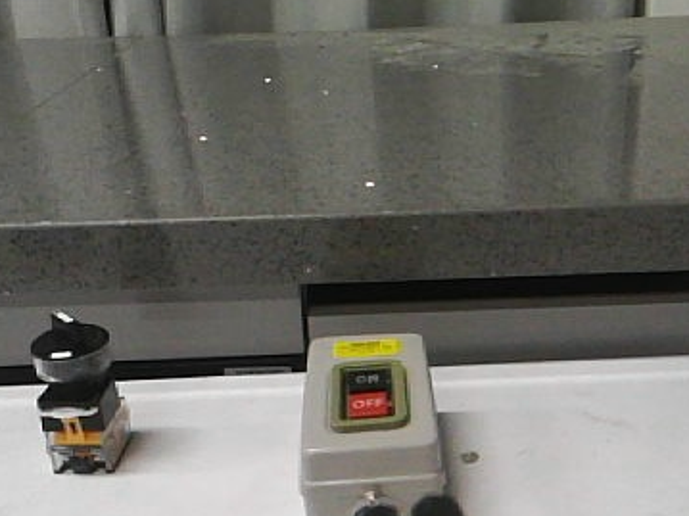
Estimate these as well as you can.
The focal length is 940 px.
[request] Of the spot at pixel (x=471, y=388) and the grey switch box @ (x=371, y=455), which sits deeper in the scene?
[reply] The spot at pixel (x=471, y=388)
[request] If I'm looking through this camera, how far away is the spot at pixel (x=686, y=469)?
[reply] 42.9 centimeters
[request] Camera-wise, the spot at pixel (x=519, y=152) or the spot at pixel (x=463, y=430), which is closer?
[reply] The spot at pixel (x=463, y=430)
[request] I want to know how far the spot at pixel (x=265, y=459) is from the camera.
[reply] 45.9 centimeters
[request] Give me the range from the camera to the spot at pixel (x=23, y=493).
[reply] 44.5 centimeters
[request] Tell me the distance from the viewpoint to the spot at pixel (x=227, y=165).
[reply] 59.5 centimeters
